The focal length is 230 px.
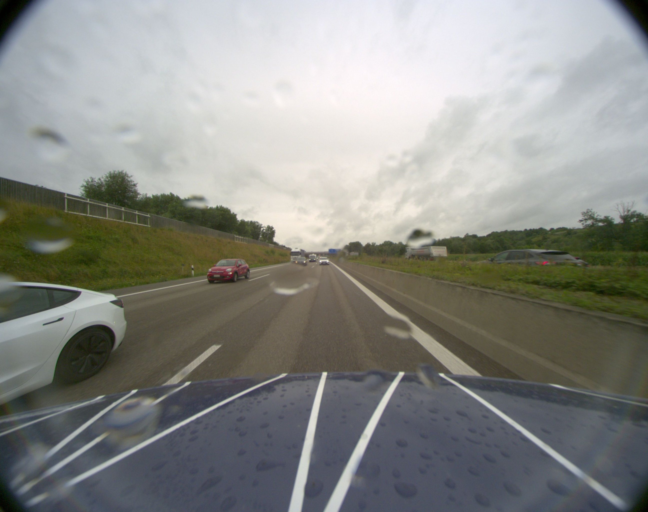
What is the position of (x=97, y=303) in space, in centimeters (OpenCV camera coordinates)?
(-350, 69, 349)

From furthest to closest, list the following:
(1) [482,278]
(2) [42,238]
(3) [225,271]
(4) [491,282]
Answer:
(2) [42,238] > (3) [225,271] > (1) [482,278] > (4) [491,282]

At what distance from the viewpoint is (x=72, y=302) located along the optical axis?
10.3 feet

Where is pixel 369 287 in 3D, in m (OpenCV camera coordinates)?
(2.23, 1.47, 11.55)

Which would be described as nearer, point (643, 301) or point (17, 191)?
point (643, 301)

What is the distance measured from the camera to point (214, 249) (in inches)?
1601

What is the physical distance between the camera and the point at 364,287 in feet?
38.6

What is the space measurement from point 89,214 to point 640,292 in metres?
36.5

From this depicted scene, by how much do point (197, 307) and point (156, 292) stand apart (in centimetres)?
620

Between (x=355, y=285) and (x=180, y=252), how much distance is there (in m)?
27.1

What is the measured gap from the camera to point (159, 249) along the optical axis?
88.8 feet

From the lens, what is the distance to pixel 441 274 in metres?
8.51

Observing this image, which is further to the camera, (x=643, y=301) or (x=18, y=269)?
(x=18, y=269)

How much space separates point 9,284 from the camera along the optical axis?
11673mm

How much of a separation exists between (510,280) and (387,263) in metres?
11.0

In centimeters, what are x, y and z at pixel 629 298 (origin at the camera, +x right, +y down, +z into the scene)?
(426, 55, 319)

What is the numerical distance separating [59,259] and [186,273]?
8015 mm

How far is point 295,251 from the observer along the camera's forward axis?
201 feet

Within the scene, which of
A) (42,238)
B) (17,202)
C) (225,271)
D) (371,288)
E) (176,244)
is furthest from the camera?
(176,244)

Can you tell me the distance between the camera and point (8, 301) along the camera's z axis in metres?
2.49

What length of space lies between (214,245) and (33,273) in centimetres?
3049

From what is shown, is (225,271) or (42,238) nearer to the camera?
(225,271)

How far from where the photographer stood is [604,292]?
134 inches
